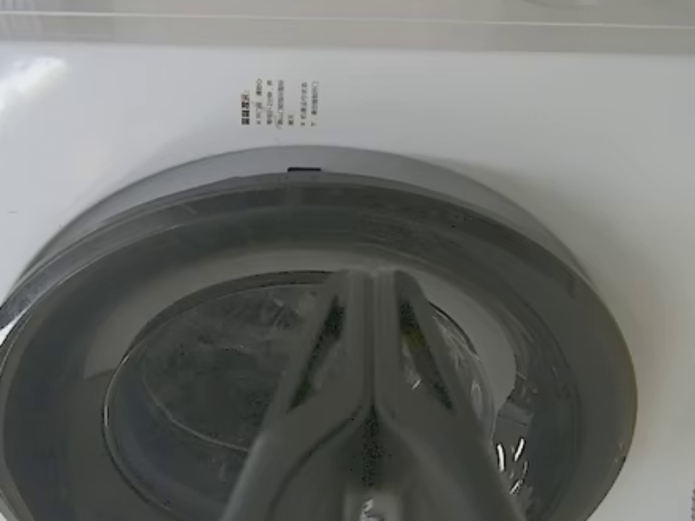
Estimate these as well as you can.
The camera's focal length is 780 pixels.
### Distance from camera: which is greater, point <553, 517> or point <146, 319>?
I think point <553, 517>.

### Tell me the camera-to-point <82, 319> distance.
The camera is 46.7 centimetres from point <82, 319>.

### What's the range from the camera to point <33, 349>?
Somewhere near 47.3 centimetres.

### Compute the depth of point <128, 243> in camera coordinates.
That's 42.0 centimetres.

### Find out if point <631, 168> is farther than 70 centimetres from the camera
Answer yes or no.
no

